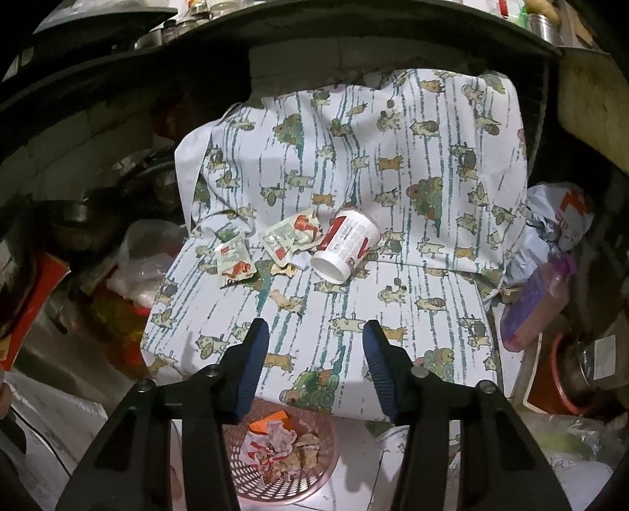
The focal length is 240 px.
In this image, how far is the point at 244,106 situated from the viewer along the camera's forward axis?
460 millimetres

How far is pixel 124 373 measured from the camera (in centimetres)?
45.3

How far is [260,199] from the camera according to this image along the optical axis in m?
0.470

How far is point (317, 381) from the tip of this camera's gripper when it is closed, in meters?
0.180

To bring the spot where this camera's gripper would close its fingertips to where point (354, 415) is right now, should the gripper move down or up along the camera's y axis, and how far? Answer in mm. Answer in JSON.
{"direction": "down", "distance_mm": 141}

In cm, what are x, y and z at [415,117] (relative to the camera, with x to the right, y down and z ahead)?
(15.4, -21.9, 29.4)

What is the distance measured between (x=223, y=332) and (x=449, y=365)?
323mm

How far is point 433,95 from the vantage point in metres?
0.272

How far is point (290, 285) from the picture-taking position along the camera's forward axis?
39.4 cm

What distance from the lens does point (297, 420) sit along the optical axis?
0.429m

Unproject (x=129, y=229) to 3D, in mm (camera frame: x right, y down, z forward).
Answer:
(-422, -75, 433)

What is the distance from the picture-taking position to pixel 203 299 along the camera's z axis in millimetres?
374

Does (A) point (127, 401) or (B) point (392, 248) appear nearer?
(A) point (127, 401)

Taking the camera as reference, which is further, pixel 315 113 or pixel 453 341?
pixel 315 113

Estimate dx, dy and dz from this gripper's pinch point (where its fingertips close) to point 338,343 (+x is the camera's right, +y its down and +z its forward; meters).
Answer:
(0.033, 0.072, 0.182)

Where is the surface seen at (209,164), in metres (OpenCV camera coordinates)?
(-0.217, -0.203, 0.442)

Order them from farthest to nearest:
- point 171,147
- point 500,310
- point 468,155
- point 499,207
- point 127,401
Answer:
point 500,310
point 171,147
point 499,207
point 468,155
point 127,401

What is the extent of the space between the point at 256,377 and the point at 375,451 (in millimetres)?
557

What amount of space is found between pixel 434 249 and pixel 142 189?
0.696 meters

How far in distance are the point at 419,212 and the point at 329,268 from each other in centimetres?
18.7

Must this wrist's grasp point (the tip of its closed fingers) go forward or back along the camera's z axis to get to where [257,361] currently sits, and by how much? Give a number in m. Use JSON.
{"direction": "back", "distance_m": 0.033}

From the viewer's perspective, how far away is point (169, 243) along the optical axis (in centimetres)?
56.5

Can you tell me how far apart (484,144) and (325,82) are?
44.9 cm

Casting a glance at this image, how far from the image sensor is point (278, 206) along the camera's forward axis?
473 millimetres

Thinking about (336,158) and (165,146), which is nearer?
(336,158)

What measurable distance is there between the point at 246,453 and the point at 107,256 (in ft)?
1.939

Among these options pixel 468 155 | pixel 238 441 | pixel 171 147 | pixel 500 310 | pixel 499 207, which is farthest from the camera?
pixel 500 310
